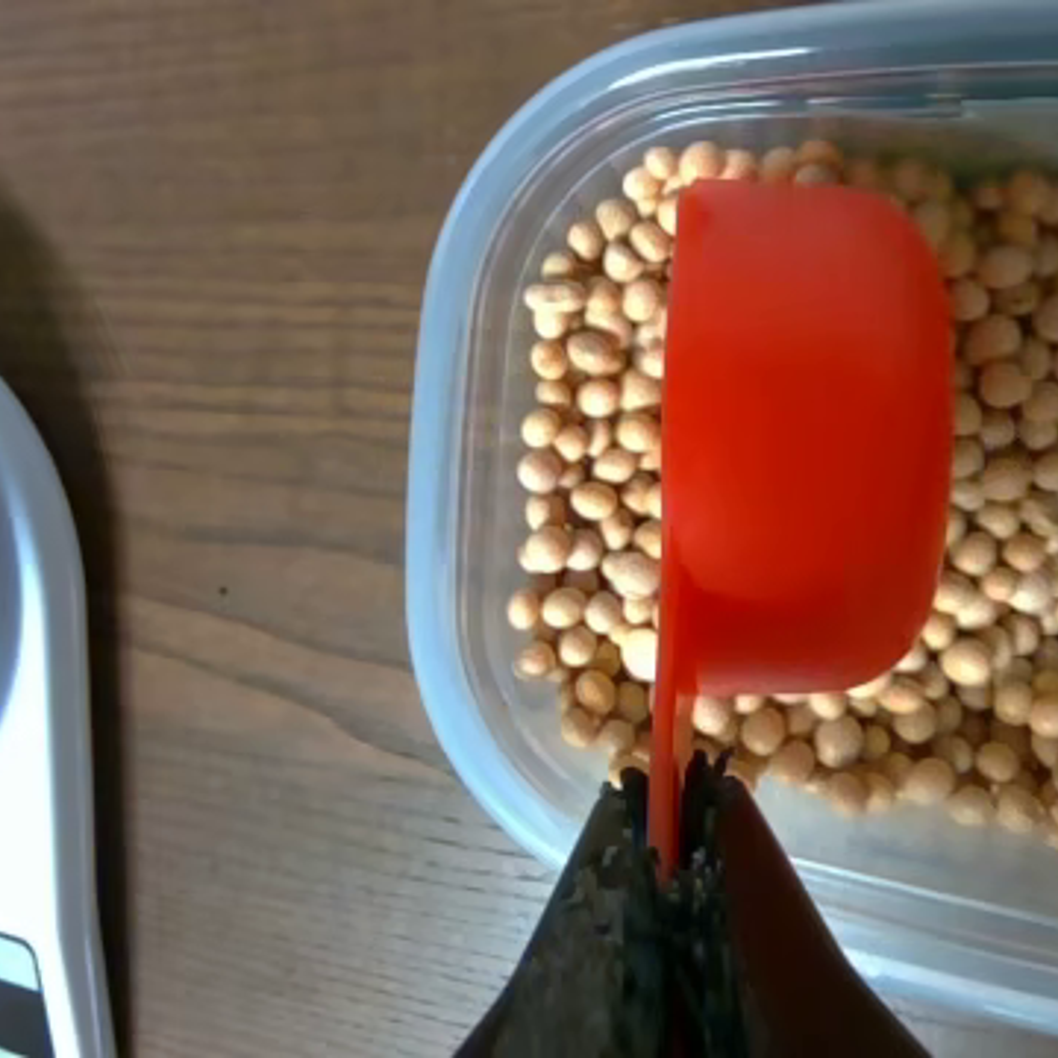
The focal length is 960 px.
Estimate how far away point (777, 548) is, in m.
0.090
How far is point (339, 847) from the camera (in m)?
0.234
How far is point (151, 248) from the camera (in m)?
0.232
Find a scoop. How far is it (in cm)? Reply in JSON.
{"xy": [809, 398], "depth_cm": 9.1}
